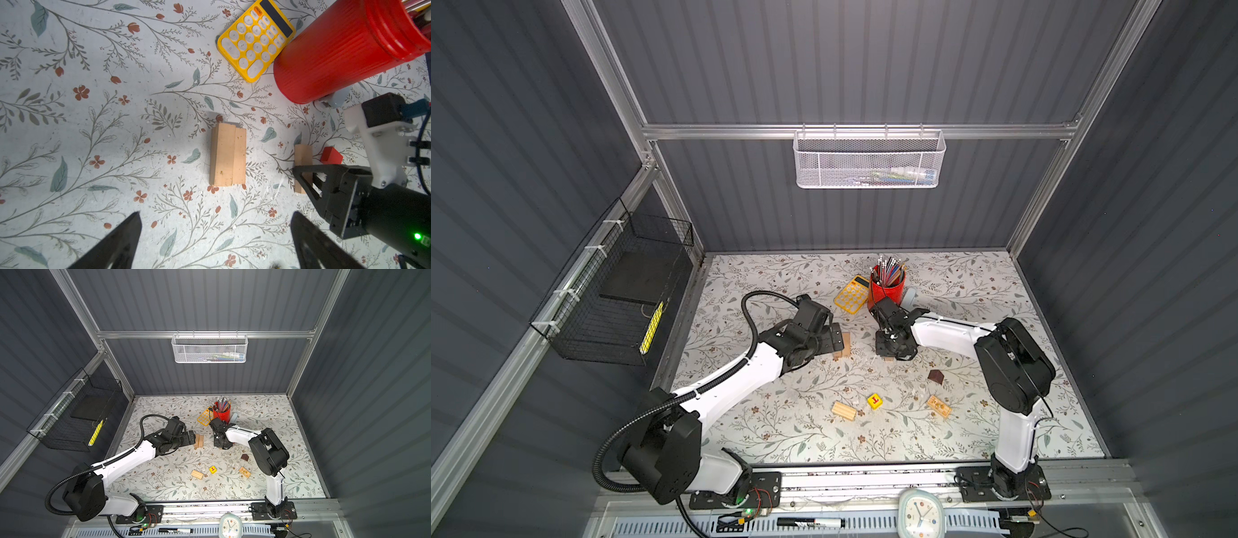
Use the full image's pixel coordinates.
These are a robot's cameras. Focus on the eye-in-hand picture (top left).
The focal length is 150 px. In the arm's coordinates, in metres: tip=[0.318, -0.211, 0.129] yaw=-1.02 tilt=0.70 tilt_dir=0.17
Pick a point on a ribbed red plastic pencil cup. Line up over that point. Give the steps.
Ribbed red plastic pencil cup: at (338, 51)
Where the gripper would land: (188, 191)
Offset right in the picture ≈ 0.157 m
Offset up in the picture ≈ 0.154 m
Picture right, in the arm's axes = (cos(yaw), sin(yaw)) = (cos(-1.02), sin(-1.02)) = (0.523, -0.852)
Picture up, in the arm's axes = (-sin(yaw), cos(yaw)) = (0.852, 0.523)
Move = offset right * picture right + offset up * picture up = 0.157 * (0.523, -0.852) + 0.154 * (0.852, 0.523) = (0.213, -0.053) m
Target = tip + move = (0.318, -0.211) + (0.213, -0.053) = (0.531, -0.264) m
Distance to move = sqrt(0.213^2 + (-0.053)^2) = 0.219 m
Lined up already (within 0.02 m)? 0.219 >= 0.02, so no
